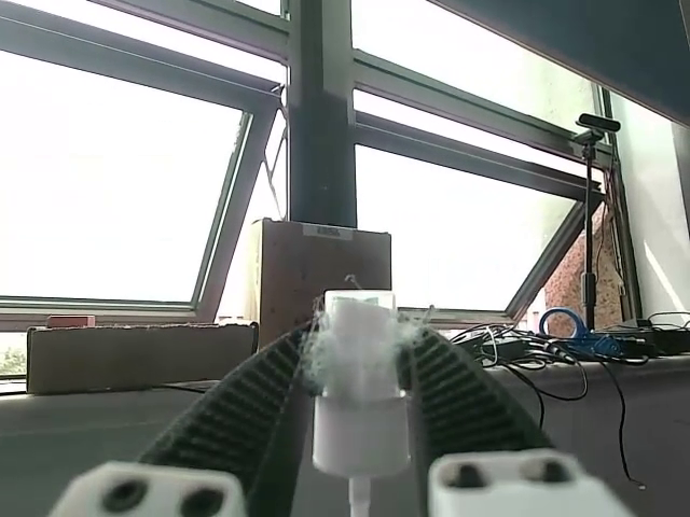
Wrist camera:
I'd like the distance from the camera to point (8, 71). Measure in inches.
Around 27.2 in

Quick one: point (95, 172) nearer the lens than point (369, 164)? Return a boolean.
True

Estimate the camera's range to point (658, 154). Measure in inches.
Around 62.3 in

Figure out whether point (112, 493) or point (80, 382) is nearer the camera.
Point (112, 493)

